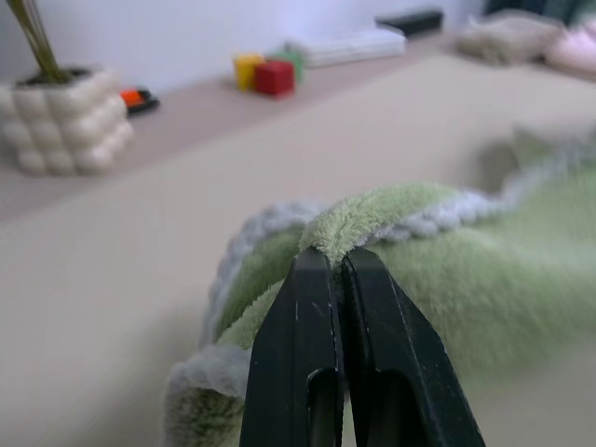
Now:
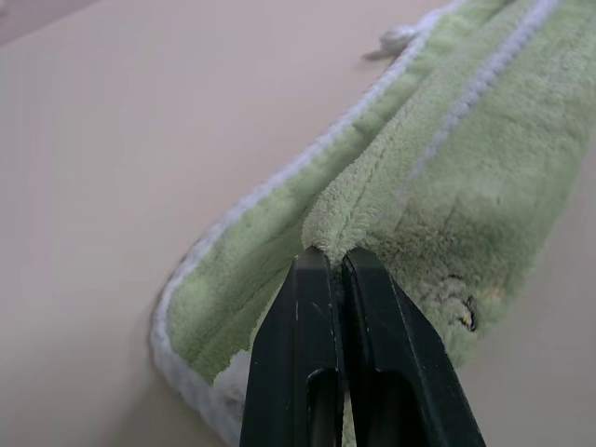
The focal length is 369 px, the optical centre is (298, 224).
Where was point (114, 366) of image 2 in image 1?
out of view
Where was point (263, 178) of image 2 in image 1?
hidden
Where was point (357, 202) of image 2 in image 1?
moved
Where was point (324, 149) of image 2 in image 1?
hidden
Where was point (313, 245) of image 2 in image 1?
on the gripper
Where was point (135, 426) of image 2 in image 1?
out of view
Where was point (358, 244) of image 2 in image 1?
moved
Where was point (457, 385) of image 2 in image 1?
on the gripper
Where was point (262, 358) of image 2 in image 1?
on the gripper
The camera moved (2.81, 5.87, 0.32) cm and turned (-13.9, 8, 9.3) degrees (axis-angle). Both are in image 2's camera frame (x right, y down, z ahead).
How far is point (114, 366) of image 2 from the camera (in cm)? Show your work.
Match in image 1: out of view, so can't triangulate
Depth by eye ≈ 13.1 cm
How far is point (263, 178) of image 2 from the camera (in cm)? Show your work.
Match in image 1: hidden, so can't triangulate
Depth by eye ≈ 18.1 cm
